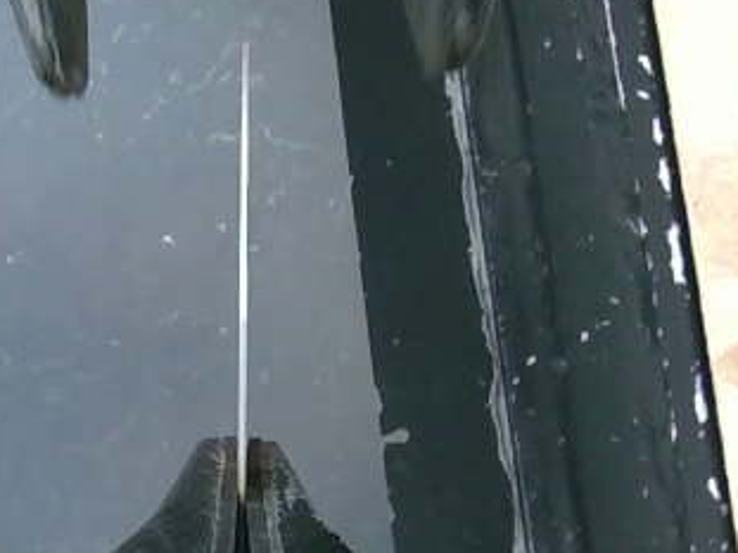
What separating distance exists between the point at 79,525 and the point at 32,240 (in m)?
0.147

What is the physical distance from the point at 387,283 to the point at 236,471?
0.721 feet

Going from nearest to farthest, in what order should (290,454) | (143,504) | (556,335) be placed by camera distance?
(556,335), (290,454), (143,504)

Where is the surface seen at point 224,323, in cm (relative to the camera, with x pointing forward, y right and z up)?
(38.4, -6.0, -2.0)

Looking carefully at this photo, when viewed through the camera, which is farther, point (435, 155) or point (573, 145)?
point (435, 155)

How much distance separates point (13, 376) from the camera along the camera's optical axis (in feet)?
1.551

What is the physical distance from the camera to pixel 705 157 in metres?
0.285

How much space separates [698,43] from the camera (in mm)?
287

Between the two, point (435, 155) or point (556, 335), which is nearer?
point (556, 335)

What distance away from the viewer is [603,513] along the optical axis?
0.293 meters

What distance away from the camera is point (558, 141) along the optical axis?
0.307 metres

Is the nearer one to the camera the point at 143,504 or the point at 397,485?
the point at 397,485

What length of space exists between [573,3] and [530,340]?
10.6 cm

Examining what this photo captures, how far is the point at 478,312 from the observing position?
0.317 m

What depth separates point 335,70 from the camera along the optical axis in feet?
1.165

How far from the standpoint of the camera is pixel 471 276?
12.55 inches

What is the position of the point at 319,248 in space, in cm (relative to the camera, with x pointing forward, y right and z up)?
(35.6, -2.0, 1.0)

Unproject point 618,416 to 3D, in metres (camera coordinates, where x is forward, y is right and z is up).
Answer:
(0.292, 0.075, -0.043)

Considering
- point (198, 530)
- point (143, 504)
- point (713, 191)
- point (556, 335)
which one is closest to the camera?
point (198, 530)

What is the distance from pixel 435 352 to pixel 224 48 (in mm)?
160

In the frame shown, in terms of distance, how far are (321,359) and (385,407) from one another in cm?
3.3

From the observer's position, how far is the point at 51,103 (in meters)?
0.460

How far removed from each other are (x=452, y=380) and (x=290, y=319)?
0.244ft
